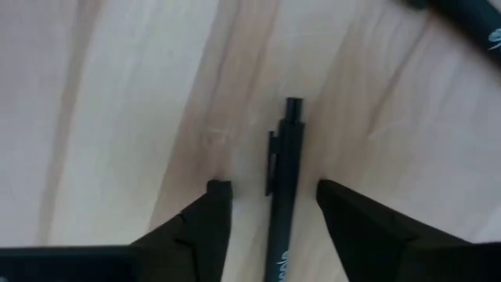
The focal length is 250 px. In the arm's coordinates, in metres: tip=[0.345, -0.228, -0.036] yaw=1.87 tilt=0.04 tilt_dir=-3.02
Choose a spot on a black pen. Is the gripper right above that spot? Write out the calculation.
Black pen: at (283, 188)
Where the gripper would land: (276, 187)
Error right in the image ≈ 0.000 m
Error up in the image ≈ 0.016 m
Image right, in the arm's axes = (cos(yaw), sin(yaw)) = (cos(1.87), sin(1.87)) = (-0.295, 0.956)
Image up, in the arm's axes = (-sin(yaw), cos(yaw)) = (-0.956, -0.295)
Move = error right × image right + error up × image up = 0.000 × (-0.295, 0.956) + 0.016 × (-0.956, -0.295) = (-0.015, -0.005) m
New position = tip + move = (0.345, -0.228) + (-0.015, -0.005) = (0.330, -0.233) m
Distance to move = √((-0.015)² + (-0.005)²) = 0.016 m
Lined up (within 0.02 m)? 0.016 < 0.02, so yes
